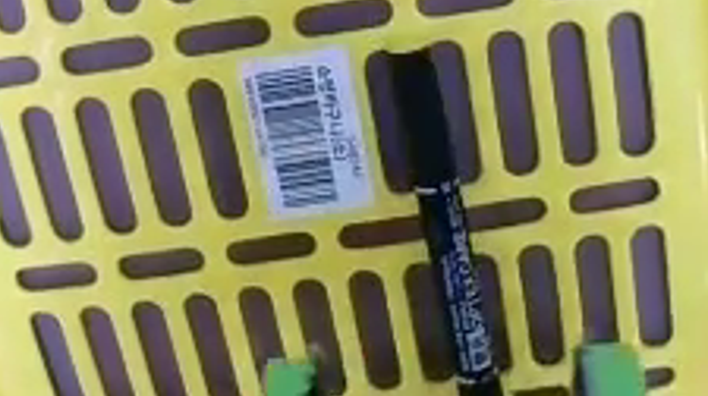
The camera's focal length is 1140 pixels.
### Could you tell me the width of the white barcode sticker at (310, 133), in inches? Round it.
1

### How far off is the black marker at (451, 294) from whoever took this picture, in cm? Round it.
26

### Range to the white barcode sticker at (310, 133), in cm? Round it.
26

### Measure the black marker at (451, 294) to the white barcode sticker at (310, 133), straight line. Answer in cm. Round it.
5

